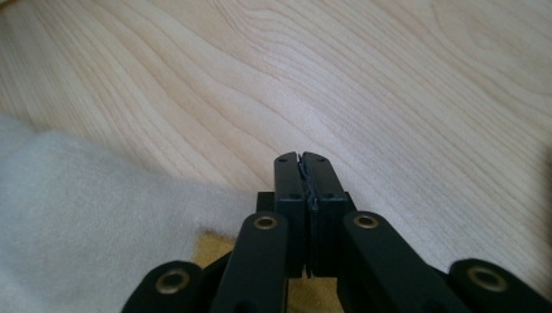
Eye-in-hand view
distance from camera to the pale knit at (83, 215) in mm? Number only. 100
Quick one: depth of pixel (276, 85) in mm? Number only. 144
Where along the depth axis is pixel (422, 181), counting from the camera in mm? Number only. 123
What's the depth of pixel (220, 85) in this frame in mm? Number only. 145
